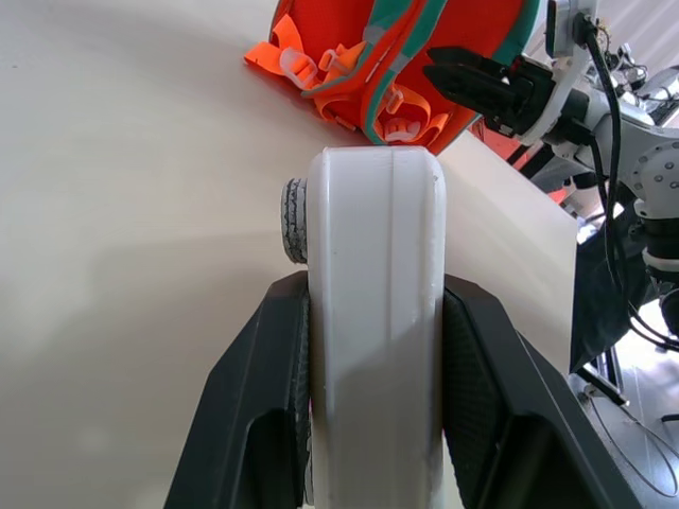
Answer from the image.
Question: What's the depth to the box at 377,319 in centimetres? A rough figure will do.
Answer: The box at 377,319 sits about 8 cm away.

Question: Distance, the box at 377,319 to the spot at pixel 338,121 in centimetres? A rough figure will do.
Answer: It comes to 30 cm.

Question: What's the z-distance of the spot at pixel 386,361 from the camera in centimetres? A rough figure will do.
Answer: Somewhere near 8 cm.

Question: Okay, the spot at pixel 338,121 versus the spot at pixel 489,380: which one's closer to the camera?
Answer: I'd say the spot at pixel 489,380.

Question: Determine whether the spot at pixel 498,72 or the spot at pixel 358,450 is closer to the camera.
Answer: The spot at pixel 358,450.

Question: Compute the norm of the vector from the spot at pixel 446,318 to the spot at pixel 498,72. (Unit: centimetres) A rough figure will do.
Answer: About 31 cm, straight-line.

